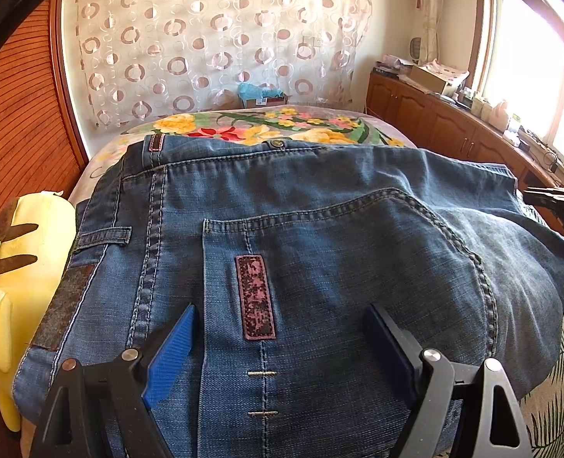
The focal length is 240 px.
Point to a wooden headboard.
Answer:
[16, 121]

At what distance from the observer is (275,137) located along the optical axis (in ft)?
2.856

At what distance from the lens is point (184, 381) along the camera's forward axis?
0.273 feet

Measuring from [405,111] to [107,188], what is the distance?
1.859 metres

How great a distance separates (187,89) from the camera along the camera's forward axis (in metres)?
1.406

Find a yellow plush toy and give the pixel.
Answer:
(12, 279)

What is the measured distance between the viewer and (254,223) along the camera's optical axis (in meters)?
0.147

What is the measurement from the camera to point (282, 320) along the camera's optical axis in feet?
0.361

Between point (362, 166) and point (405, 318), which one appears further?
point (362, 166)

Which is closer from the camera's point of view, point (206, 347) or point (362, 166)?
point (206, 347)

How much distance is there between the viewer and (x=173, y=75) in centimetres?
129.2

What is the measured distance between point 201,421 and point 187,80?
1828mm

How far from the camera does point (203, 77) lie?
1.387 m

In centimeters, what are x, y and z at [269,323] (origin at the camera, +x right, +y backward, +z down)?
(-0.6, -10.9, 4.5)

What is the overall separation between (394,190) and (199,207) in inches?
5.17

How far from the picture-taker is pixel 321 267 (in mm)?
127

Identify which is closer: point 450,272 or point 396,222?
point 450,272

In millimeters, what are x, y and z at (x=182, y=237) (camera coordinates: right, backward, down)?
(-62, -139, 5)

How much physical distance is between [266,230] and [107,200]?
129 millimetres
